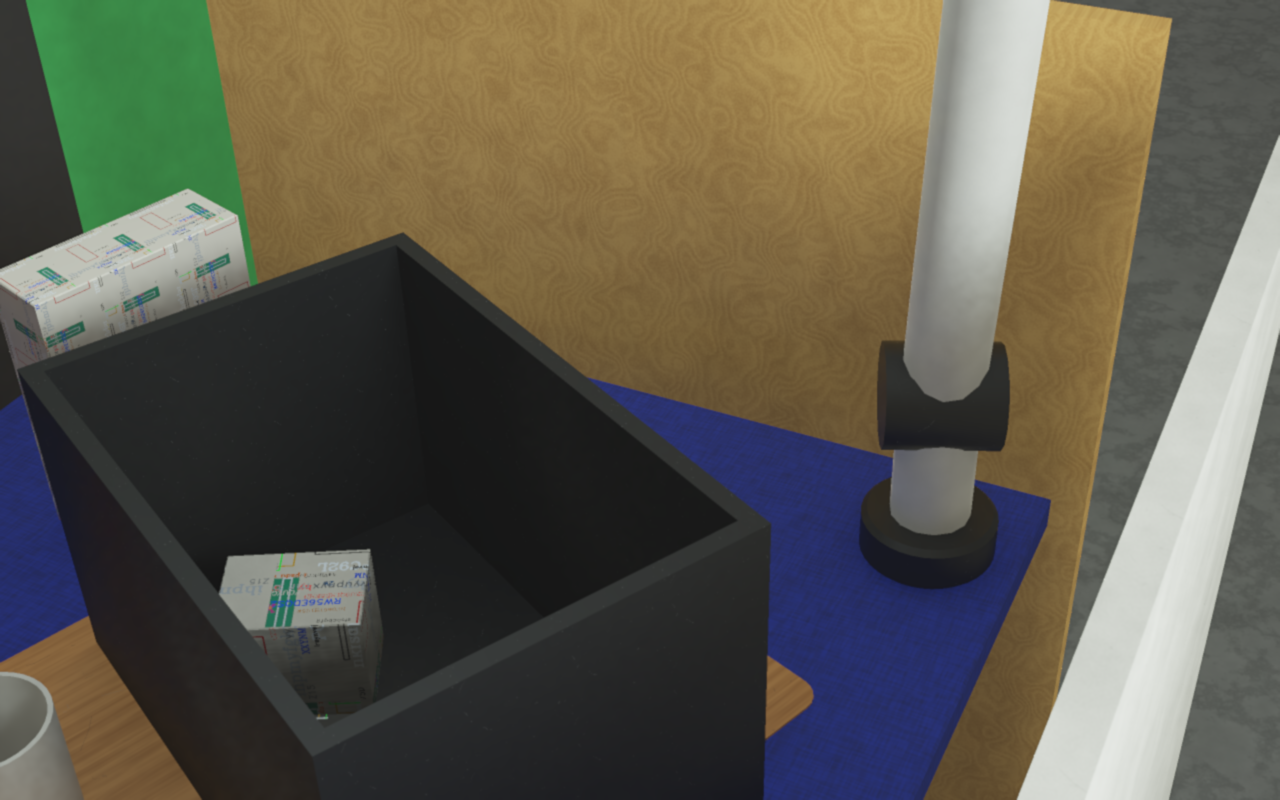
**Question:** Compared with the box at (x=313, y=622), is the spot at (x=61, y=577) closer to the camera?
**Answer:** nope

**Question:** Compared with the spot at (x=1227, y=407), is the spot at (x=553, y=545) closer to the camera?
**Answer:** nope

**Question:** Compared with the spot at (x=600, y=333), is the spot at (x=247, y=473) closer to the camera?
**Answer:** yep

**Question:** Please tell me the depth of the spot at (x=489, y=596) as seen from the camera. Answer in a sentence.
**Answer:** I'd estimate 44.7 inches.

